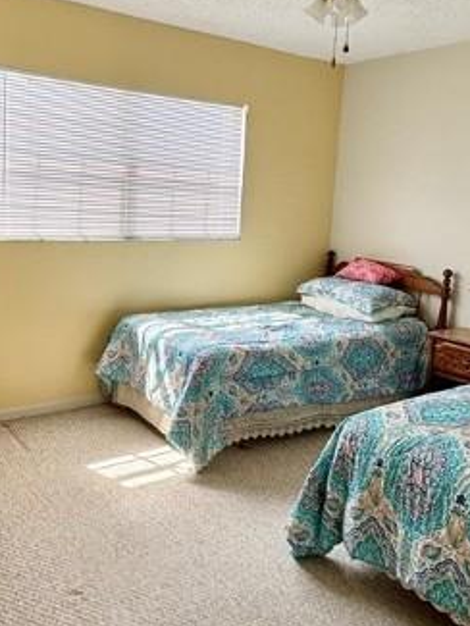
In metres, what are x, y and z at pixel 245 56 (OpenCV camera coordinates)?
(0.06, -1.77, 4.16)

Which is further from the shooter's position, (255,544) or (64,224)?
(64,224)

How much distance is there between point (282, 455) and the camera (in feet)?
11.4

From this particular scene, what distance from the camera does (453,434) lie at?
7.42 feet

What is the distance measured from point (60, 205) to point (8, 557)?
1.98m

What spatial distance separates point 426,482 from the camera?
2.14 meters

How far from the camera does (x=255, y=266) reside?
4.58 m

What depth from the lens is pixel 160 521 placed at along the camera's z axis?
8.98ft

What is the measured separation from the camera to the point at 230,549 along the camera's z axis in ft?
8.47

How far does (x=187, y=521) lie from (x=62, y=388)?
1416mm

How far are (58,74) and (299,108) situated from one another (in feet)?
6.16

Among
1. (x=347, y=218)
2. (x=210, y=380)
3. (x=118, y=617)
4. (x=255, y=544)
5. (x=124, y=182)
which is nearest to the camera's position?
(x=118, y=617)

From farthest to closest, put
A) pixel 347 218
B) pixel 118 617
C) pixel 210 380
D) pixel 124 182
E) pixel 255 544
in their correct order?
1. pixel 347 218
2. pixel 124 182
3. pixel 210 380
4. pixel 255 544
5. pixel 118 617

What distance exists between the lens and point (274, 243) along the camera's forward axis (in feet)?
15.2

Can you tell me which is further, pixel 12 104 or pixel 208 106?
pixel 208 106

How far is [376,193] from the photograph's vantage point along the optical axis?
15.2ft

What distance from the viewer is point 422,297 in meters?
4.42

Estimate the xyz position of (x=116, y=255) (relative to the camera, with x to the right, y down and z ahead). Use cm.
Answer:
(-76, -38, 387)

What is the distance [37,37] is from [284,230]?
2.22 meters

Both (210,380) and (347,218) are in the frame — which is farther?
(347,218)

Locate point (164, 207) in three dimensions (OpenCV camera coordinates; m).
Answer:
(-0.48, -0.71, 4.04)

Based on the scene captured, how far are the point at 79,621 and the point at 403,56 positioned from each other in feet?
13.0

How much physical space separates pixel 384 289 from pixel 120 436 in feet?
6.38
